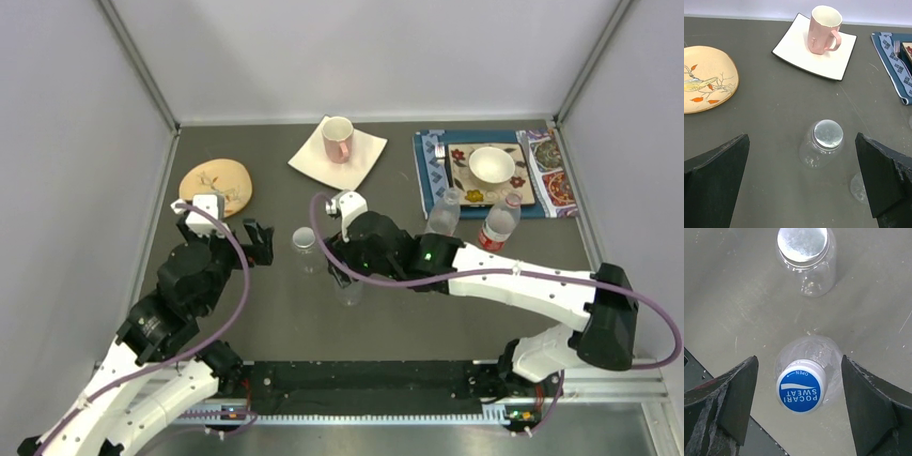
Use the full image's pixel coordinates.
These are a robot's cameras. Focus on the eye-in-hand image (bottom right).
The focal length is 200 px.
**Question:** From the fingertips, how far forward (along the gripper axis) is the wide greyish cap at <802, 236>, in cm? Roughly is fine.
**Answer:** 13 cm.

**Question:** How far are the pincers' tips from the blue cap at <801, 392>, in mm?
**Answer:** 36 mm.

